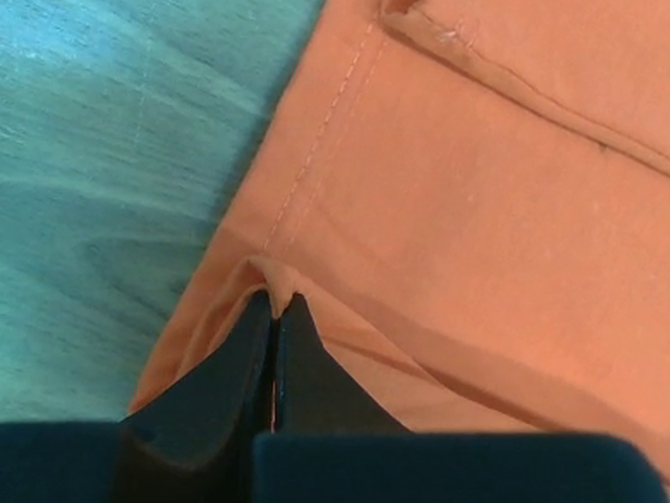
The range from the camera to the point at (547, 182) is nineteen centimetres.
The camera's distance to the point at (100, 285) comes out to seventeen centimetres.
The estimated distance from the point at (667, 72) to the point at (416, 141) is eight centimetres.
